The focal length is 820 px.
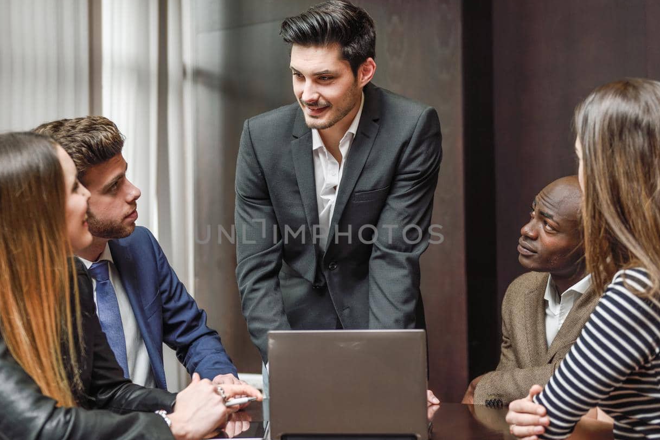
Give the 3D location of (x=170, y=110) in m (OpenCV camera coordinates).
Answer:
(-0.93, -0.64, 4.81)

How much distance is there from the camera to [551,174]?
389cm

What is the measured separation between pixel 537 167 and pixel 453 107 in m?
0.52

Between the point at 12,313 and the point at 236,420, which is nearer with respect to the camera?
the point at 12,313

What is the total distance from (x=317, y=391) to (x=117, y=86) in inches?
134

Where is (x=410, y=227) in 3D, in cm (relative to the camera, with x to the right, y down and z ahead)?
(23, 2, 240)

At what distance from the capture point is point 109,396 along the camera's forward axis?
1.73 metres

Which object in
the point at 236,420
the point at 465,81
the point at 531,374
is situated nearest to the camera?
the point at 236,420

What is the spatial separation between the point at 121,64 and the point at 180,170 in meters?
0.70

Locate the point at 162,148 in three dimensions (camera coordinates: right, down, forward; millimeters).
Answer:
(-971, -418, 4784)

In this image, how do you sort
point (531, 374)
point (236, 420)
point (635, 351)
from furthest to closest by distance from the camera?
point (531, 374) → point (236, 420) → point (635, 351)

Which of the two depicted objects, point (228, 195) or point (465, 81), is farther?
point (228, 195)

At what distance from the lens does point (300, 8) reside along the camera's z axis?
4.63 meters

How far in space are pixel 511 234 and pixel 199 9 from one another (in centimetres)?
233

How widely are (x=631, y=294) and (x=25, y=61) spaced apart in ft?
11.2

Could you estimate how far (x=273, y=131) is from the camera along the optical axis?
2531 mm

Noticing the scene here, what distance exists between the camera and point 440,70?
12.5 feet

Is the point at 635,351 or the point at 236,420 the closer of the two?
the point at 635,351

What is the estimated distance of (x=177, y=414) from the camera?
1.47 meters

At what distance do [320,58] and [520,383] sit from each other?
1.05 m

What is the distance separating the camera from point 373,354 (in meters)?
1.41

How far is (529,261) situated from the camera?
250cm

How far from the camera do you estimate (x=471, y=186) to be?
3.82m
